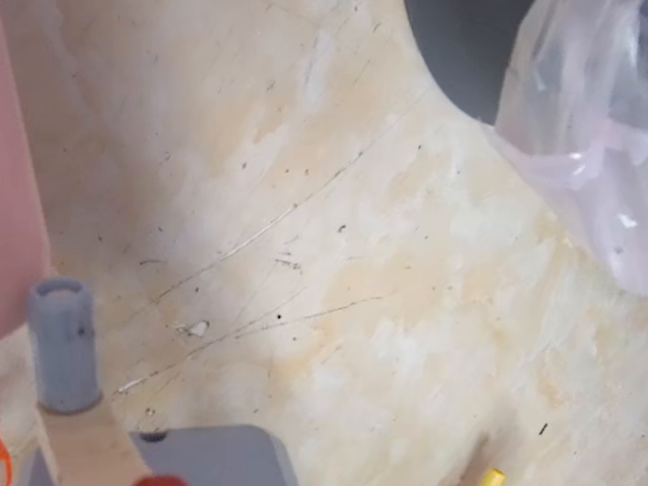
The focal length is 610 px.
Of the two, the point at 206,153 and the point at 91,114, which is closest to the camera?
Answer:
The point at 91,114
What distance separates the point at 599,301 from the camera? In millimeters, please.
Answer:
Roughly 454 mm
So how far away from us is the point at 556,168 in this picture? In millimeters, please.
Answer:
Roughly 169 mm
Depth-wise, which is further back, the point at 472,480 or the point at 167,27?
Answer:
The point at 472,480
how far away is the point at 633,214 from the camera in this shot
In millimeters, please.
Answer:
Roughly 189 mm
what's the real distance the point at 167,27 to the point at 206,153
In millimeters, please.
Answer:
Roughly 39 mm
